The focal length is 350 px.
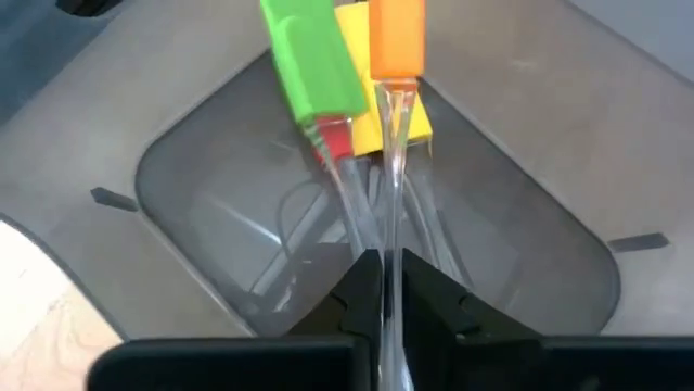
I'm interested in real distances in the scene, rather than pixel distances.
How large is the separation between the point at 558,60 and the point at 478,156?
0.06m

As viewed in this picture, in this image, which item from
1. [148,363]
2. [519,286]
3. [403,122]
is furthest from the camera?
[519,286]

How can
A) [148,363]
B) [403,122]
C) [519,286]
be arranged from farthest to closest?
[519,286] → [403,122] → [148,363]

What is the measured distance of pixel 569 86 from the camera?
0.515 ft

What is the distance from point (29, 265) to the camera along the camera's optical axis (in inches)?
4.90

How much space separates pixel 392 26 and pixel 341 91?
2.7cm

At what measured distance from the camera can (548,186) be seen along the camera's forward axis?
0.478ft

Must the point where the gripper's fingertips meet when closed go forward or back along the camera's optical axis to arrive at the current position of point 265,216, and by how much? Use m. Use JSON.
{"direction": "forward", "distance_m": 0.025}

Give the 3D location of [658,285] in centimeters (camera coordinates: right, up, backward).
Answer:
(12.4, -3.5, -14.0)

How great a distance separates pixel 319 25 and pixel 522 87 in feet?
0.31

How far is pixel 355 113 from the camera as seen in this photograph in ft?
0.39

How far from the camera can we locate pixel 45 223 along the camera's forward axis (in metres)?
0.13

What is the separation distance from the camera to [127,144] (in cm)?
13.6

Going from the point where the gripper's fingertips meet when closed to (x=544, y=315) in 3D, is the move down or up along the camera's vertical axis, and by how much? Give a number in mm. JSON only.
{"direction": "down", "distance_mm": 26}

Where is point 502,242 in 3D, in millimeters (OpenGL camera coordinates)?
(61, -17, -139)

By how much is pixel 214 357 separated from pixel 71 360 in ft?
0.41

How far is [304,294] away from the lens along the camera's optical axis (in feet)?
0.42

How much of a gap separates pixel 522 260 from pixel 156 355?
5.32 inches

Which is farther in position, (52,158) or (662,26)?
(662,26)

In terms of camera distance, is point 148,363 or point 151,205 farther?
point 151,205

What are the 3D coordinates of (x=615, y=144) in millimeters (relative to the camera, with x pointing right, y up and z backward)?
(116, 24, -152)

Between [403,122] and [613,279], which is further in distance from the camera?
[613,279]

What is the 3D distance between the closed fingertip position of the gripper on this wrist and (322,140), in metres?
0.05

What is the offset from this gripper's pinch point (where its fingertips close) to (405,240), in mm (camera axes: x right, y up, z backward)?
(11, 3, -26)

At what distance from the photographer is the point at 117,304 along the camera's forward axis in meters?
0.12

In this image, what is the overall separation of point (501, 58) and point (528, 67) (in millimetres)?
13

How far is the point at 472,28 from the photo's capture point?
159mm
